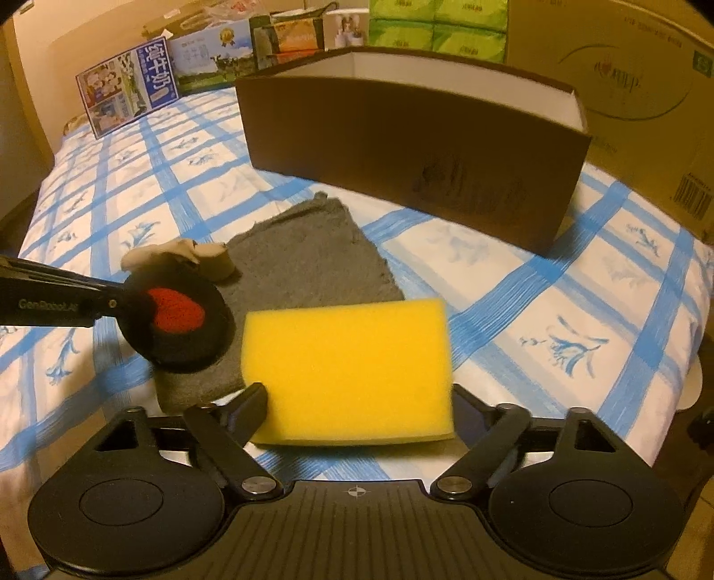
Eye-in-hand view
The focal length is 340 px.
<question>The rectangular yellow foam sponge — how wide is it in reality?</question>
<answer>6.0 cm.</answer>
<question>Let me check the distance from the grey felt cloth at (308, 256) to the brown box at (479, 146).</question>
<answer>15.6 cm.</answer>
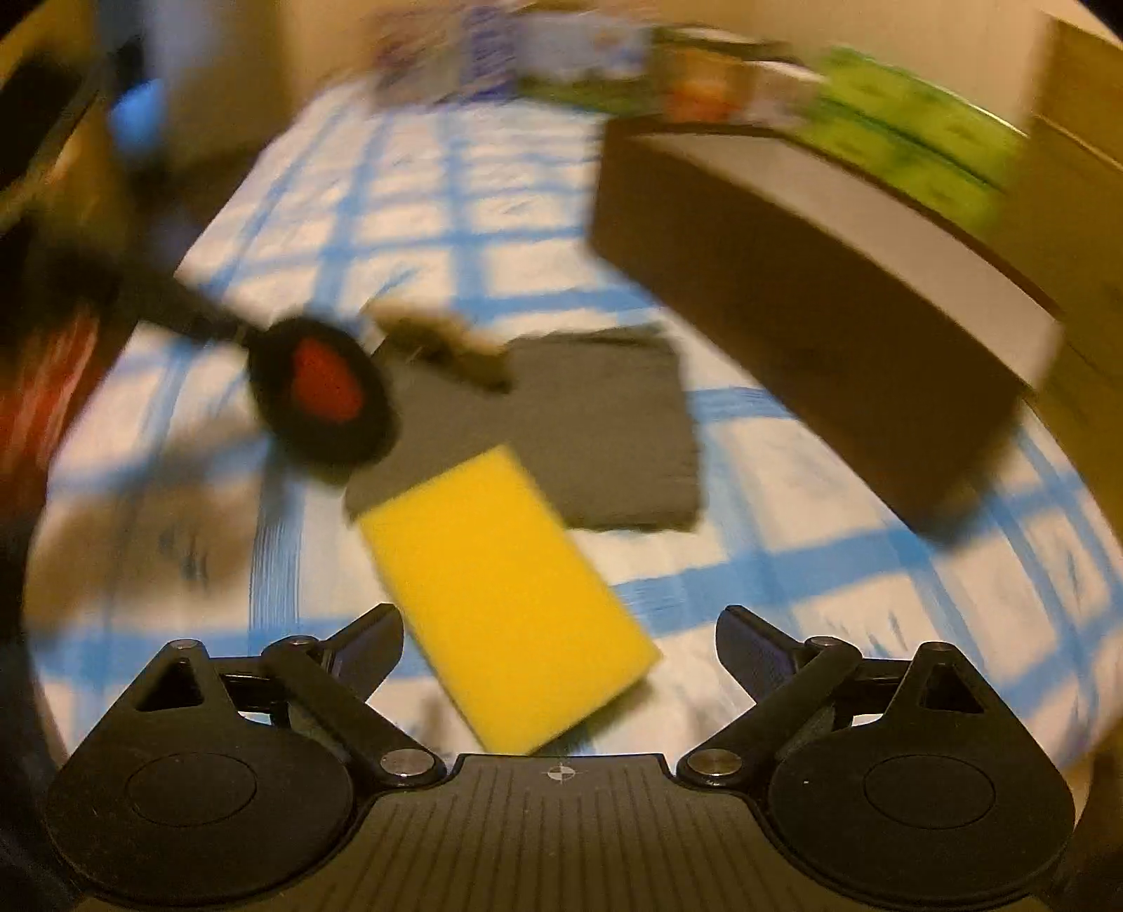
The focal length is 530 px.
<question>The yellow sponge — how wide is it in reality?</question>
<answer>6.6 cm.</answer>
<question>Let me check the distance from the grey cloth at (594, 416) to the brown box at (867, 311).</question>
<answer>16.0 cm.</answer>
